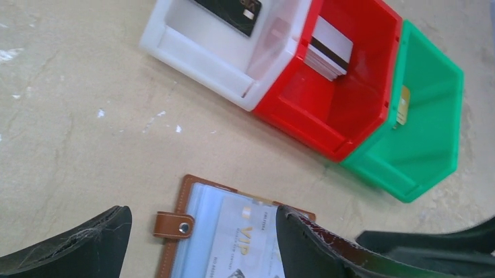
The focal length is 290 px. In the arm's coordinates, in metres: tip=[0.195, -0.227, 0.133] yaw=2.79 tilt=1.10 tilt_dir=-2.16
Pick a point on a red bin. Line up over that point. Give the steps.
Red bin: at (328, 112)
Where the gripper would land: (150, 219)
Error right in the picture ≈ 0.212 m
Error up in the picture ≈ 0.132 m
Picture right, in the arm's axes = (cos(yaw), sin(yaw)) = (cos(2.79), sin(2.79)) = (-0.939, 0.344)
Picture up, in the arm's axes = (-sin(yaw), cos(yaw)) = (-0.344, -0.939)
Move = error right * picture right + error up * picture up = 0.212 * (-0.939, 0.344) + 0.132 * (-0.344, -0.939) = (-0.244, -0.051) m
New position = tip + move = (0.195, -0.227) + (-0.244, -0.051) = (-0.049, -0.278) m
Length of the move = sqrt((-0.244)^2 + (-0.051)^2) = 0.249 m
Lined up to begin with (within 0.02 m)? 0.249 >= 0.02, so no
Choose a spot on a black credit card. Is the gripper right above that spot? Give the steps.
Black credit card: at (245, 17)
Where the gripper would land: (150, 219)
Error right in the picture ≈ 0.092 m
Error up in the picture ≈ 0.225 m
Picture right, in the arm's axes = (cos(yaw), sin(yaw)) = (cos(2.79), sin(2.79)) = (-0.939, 0.344)
Picture up, in the arm's axes = (-sin(yaw), cos(yaw)) = (-0.344, -0.939)
Move = error right * picture right + error up * picture up = 0.092 * (-0.939, 0.344) + 0.225 * (-0.344, -0.939) = (-0.164, -0.180) m
New position = tip + move = (0.195, -0.227) + (-0.164, -0.180) = (0.031, -0.407) m
Length of the move = sqrt((-0.164)^2 + (-0.180)^2) = 0.244 m
Lined up (within 0.02 m)? 0.244 >= 0.02, so no
